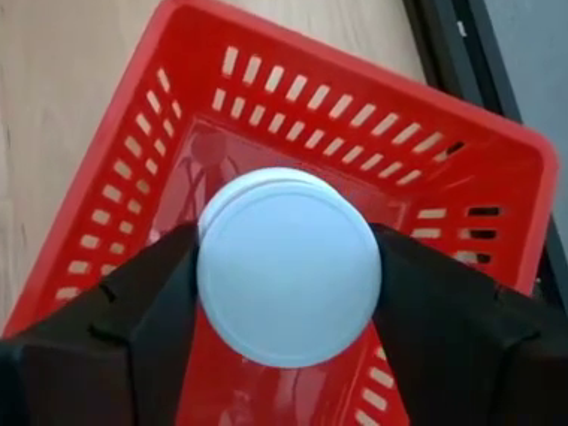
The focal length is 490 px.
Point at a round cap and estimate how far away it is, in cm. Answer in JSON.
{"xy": [287, 260], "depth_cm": 8.7}
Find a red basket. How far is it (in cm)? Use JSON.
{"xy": [241, 99], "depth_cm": 16.1}
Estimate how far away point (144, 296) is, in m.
0.071
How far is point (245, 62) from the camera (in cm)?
13.3
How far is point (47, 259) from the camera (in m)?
0.108
